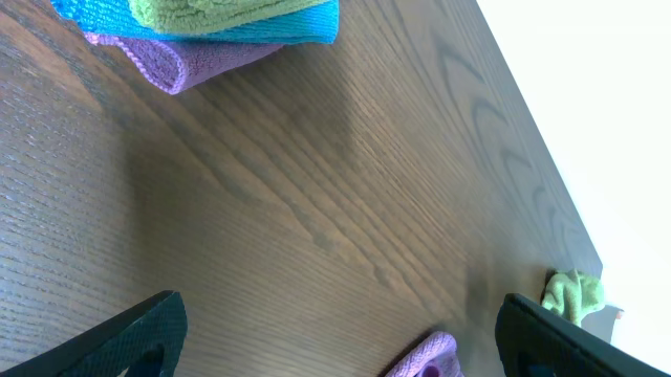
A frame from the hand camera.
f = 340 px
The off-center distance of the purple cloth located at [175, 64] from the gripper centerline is 8.3 centimetres to the left.
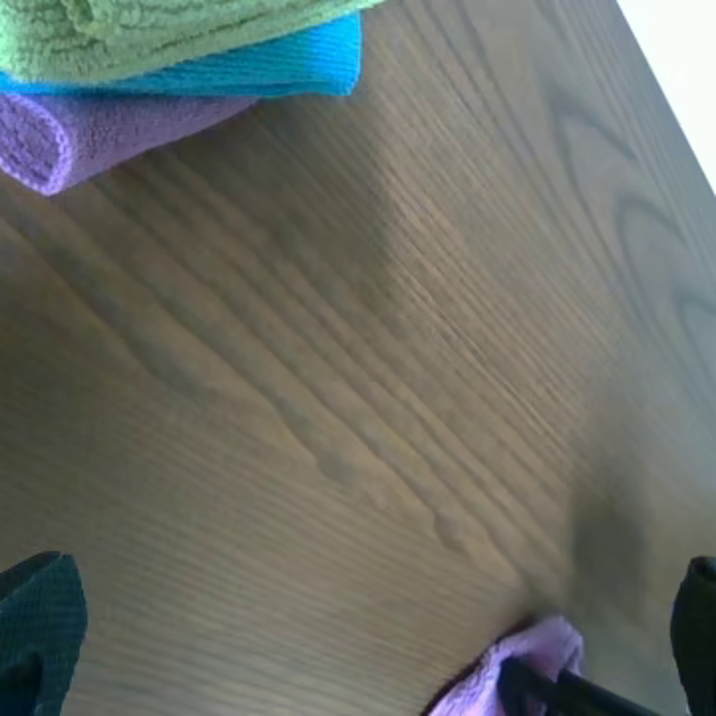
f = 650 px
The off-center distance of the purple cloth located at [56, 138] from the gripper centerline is 8.1 centimetres to the left.
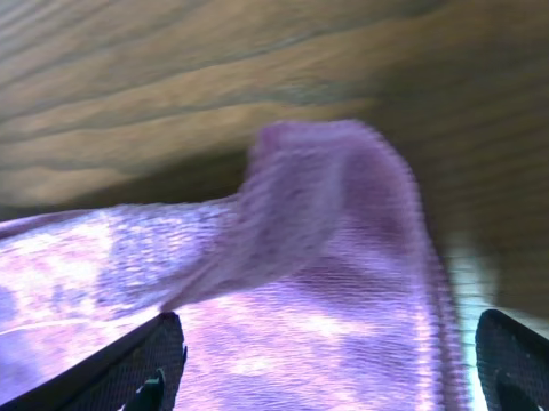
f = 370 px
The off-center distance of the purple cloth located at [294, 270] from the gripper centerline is 1.0 centimetres to the left.
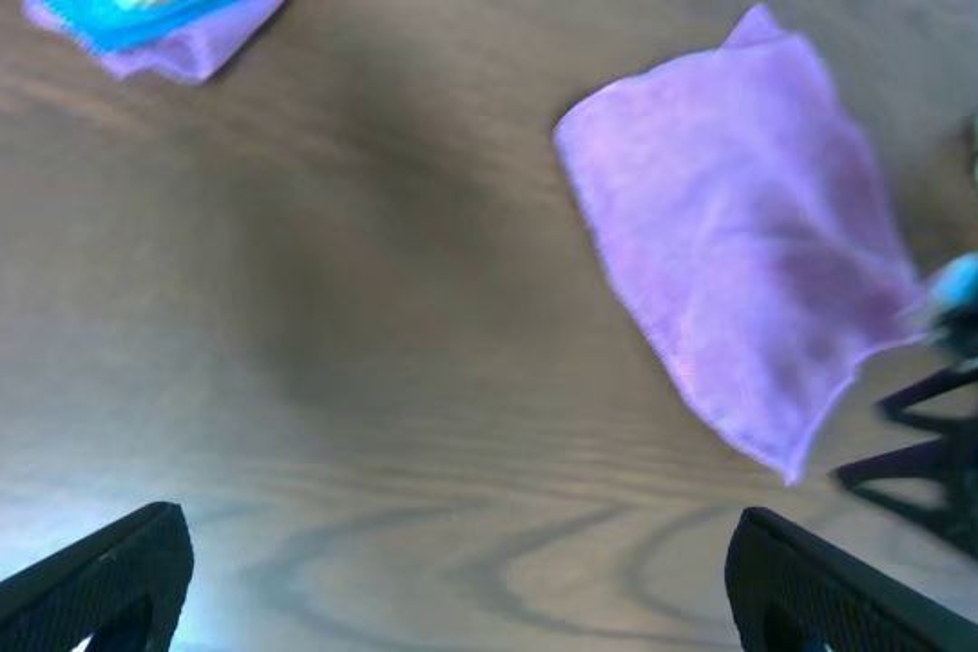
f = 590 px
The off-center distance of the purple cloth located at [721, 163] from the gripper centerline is 20.0 centimetres to the right.
